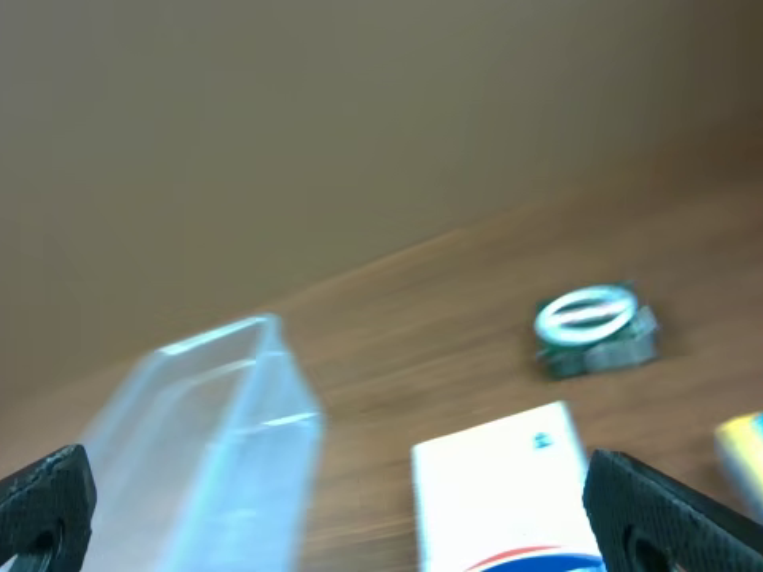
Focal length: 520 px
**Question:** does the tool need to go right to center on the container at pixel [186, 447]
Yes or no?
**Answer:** no

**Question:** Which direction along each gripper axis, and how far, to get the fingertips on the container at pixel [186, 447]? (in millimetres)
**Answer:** left 144 mm, down 237 mm, forward 268 mm

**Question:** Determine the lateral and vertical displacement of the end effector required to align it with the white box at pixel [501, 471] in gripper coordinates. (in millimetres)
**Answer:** right 73 mm, down 120 mm

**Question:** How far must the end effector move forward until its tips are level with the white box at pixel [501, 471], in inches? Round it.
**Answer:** 5 in

